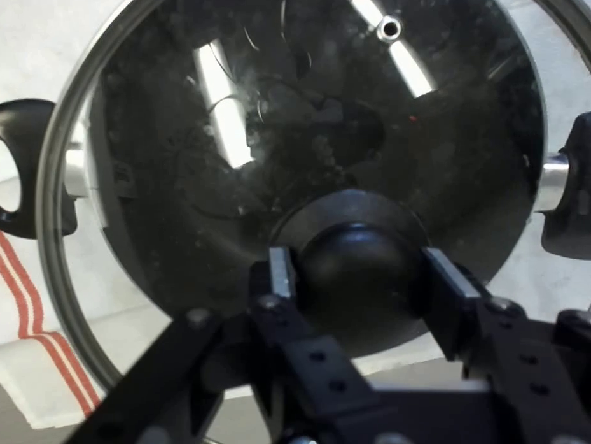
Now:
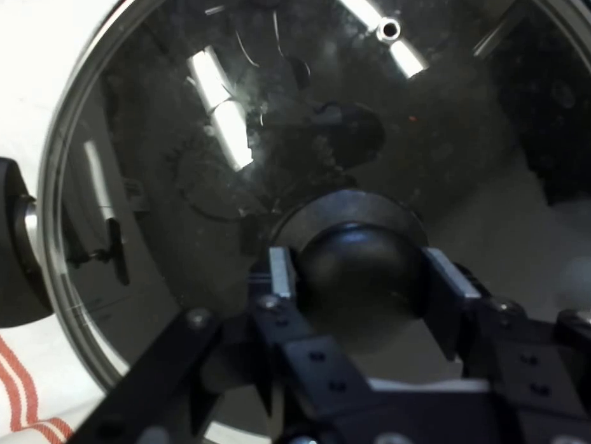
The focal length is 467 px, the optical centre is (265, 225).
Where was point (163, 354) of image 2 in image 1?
on the gripper
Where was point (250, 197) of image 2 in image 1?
moved
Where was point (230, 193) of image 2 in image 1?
moved
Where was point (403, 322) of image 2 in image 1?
moved
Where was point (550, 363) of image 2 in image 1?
on the gripper
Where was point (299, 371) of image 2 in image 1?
on the gripper
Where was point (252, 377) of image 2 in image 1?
on the gripper
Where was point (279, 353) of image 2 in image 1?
on the gripper
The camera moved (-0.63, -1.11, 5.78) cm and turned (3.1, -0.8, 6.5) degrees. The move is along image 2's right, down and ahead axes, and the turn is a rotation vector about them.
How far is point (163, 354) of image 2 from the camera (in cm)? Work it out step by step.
In image 1: it moves with the camera, so can't triangulate
Estimated depth ≈ 10.3 cm
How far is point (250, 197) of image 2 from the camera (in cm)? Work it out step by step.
In image 1: it moved, so can't triangulate
Estimated depth ≈ 20.0 cm
